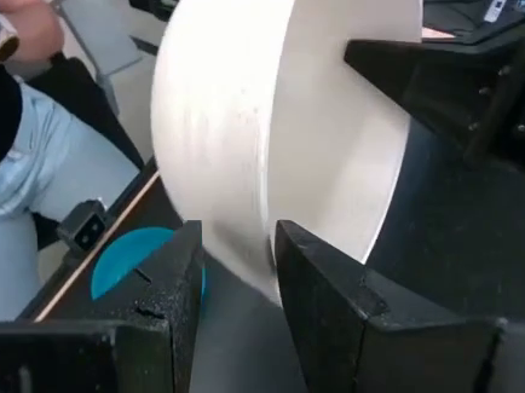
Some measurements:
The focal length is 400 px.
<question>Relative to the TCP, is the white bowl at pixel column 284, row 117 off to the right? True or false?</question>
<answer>True</answer>
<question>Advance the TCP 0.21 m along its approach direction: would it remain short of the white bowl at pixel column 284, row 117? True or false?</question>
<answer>False</answer>
